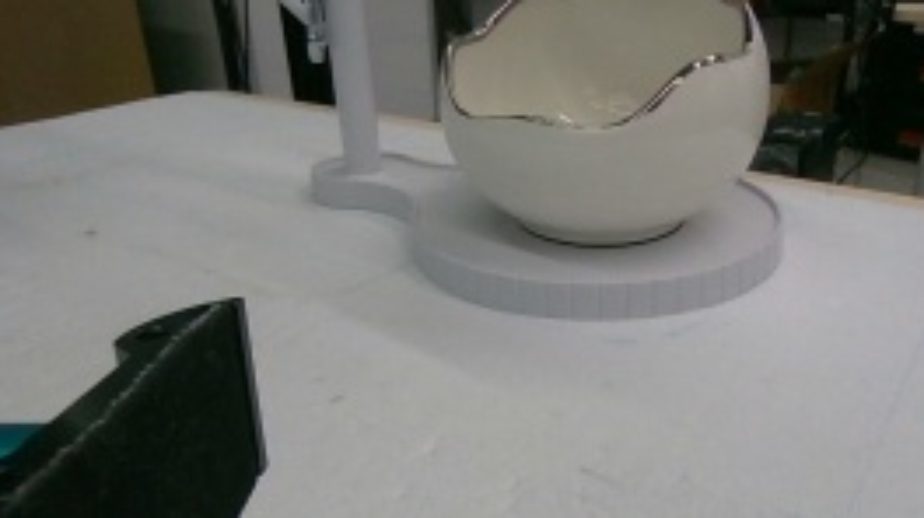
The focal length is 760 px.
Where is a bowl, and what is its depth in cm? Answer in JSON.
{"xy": [607, 78], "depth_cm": 35.7}
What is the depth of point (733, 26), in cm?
30.1
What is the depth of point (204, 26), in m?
2.251
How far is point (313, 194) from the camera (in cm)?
42.2
